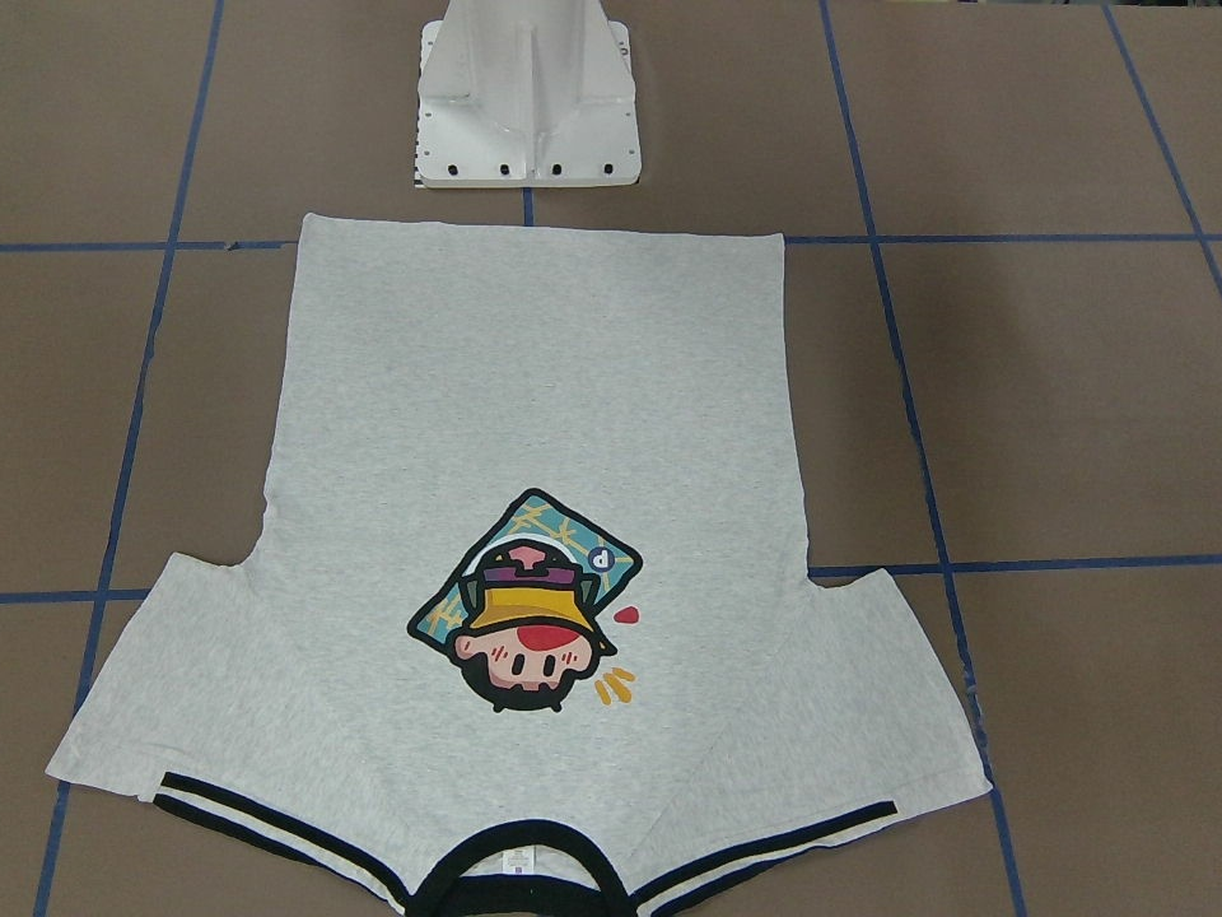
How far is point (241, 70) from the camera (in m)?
1.087
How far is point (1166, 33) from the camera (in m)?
1.195
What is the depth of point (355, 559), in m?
0.823
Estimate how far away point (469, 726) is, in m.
0.774
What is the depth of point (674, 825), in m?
0.747
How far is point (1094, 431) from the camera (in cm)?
92.9
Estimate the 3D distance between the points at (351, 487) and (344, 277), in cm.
25.3
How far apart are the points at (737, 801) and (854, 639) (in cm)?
18.7
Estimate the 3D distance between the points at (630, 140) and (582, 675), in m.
0.637
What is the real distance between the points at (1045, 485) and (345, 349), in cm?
74.0
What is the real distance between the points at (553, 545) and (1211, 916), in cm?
64.4
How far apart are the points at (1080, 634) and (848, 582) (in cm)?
22.4
